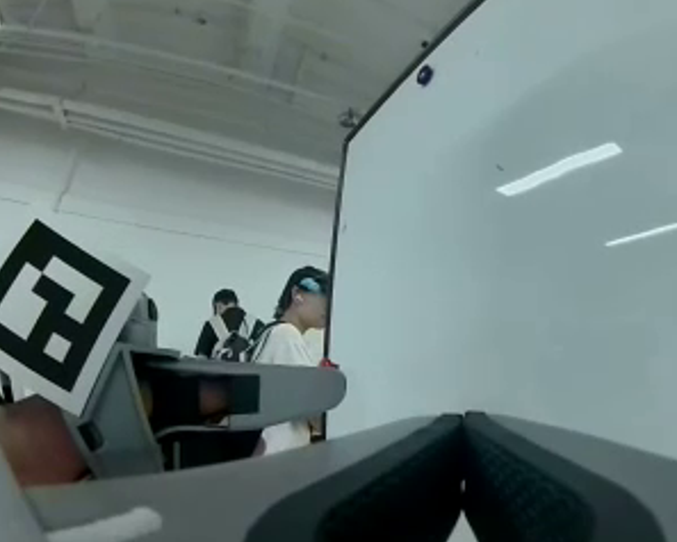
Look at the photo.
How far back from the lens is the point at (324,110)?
I'd estimate 2.916 m.
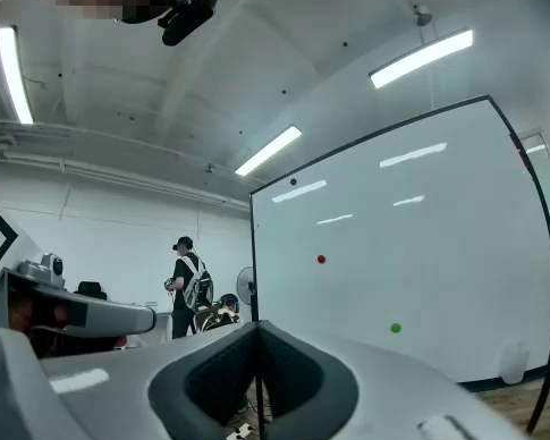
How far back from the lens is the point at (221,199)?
I'd estimate 3.063 m.
